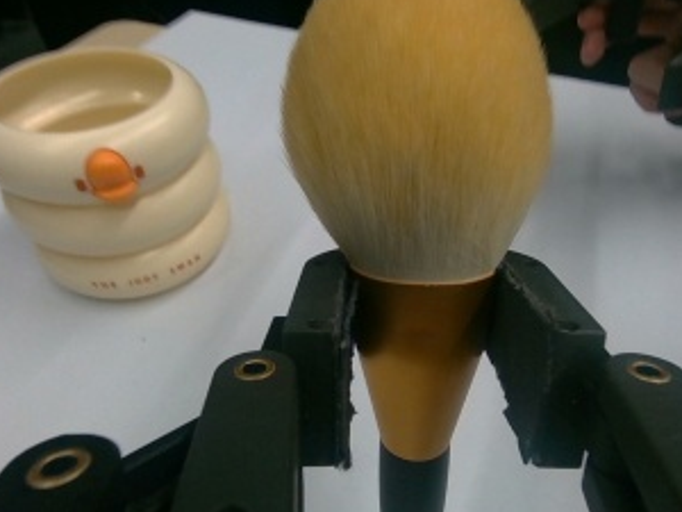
the tapering copper-gold ferrule - width: 0.9 inches.
the brush or the tapering copper-gold ferrule farther away: The tapering copper-gold ferrule.
